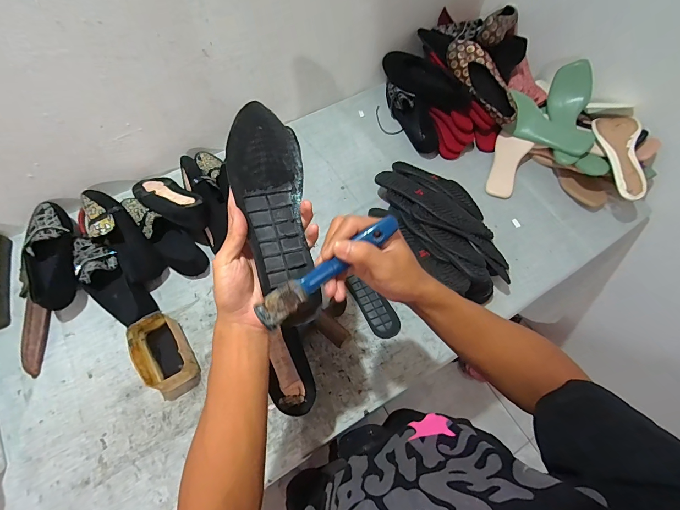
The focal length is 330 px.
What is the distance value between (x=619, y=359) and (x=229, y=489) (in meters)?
1.324

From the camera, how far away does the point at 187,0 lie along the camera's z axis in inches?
21.53

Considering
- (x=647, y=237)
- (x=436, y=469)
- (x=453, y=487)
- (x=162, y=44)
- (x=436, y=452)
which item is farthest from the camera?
(x=647, y=237)

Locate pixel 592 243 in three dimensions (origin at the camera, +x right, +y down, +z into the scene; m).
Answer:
(0.573, -0.027, 0.746)

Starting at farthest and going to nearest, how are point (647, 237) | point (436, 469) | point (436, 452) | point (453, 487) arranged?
1. point (647, 237)
2. point (436, 452)
3. point (436, 469)
4. point (453, 487)

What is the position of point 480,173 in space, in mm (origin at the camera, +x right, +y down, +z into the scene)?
(346, -200, 813)

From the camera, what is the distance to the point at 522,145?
80.8 centimetres

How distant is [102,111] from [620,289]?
1.379 m

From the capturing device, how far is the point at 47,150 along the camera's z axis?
2.058ft

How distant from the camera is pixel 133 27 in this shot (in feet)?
1.765

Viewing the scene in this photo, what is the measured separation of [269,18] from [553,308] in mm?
1234

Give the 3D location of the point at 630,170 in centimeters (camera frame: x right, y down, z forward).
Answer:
(62.0, -18.0, 70.2)

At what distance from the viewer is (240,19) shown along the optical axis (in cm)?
61.4

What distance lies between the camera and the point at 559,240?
745 mm

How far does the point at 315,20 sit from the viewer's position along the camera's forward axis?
71.0 centimetres

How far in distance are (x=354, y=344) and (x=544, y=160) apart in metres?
0.658

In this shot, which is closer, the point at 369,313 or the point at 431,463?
the point at 431,463

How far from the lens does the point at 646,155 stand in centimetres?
79.2

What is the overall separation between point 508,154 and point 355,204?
0.402 m

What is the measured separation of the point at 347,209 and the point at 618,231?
62.5cm

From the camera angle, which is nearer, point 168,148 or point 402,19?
point 168,148

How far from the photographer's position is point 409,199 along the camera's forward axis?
26.78 inches

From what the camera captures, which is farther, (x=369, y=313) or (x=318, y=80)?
(x=318, y=80)
